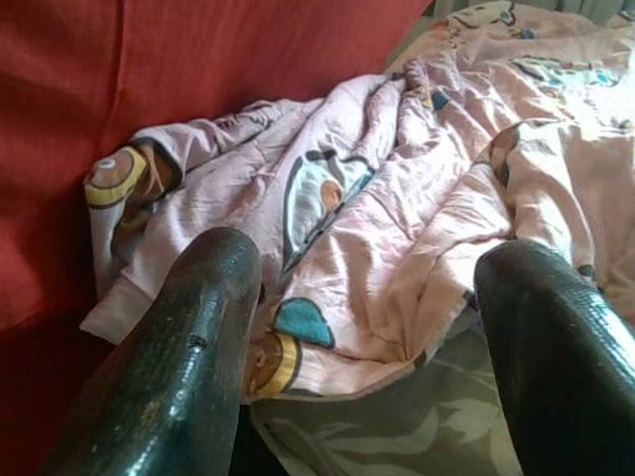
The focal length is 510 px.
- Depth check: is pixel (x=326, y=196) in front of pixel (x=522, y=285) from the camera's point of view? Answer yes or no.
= No
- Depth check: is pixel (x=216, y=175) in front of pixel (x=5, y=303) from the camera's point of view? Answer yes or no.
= No
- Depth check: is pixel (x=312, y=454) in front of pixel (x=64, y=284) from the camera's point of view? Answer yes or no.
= No
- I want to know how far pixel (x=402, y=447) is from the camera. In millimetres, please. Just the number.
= 413
